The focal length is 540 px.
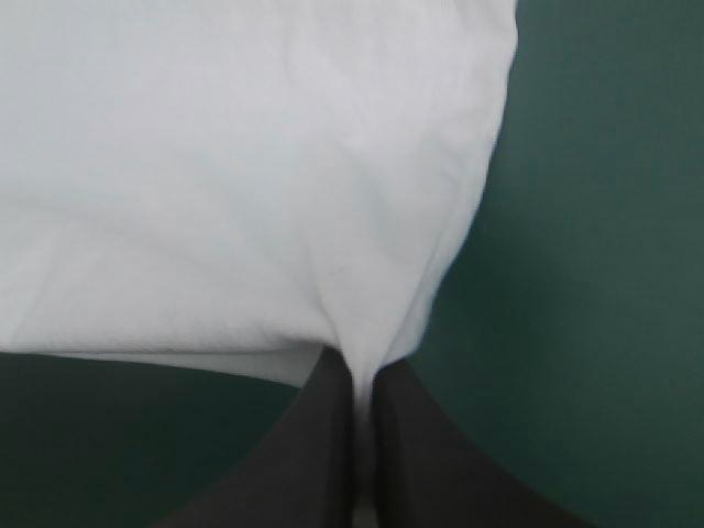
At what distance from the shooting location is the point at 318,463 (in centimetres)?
7.5

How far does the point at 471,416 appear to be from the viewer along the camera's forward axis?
27.6cm

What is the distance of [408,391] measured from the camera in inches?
3.76

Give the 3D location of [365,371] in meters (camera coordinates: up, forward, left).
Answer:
(-0.026, 0.107, -0.003)

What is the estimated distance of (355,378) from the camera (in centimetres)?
10.6

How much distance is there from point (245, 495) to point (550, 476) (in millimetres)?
244

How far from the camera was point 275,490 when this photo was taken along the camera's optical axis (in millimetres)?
67

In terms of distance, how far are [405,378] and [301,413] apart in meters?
0.020

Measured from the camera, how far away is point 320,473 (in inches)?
2.84

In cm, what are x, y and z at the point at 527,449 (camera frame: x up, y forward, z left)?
(-10.4, 27.0, -8.7)

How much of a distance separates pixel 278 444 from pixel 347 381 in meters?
0.024

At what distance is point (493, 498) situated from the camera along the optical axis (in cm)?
6.4

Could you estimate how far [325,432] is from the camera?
83 mm

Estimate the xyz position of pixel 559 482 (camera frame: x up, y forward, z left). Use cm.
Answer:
(-11.8, 26.6, -10.1)

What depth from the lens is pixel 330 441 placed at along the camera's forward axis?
0.270ft
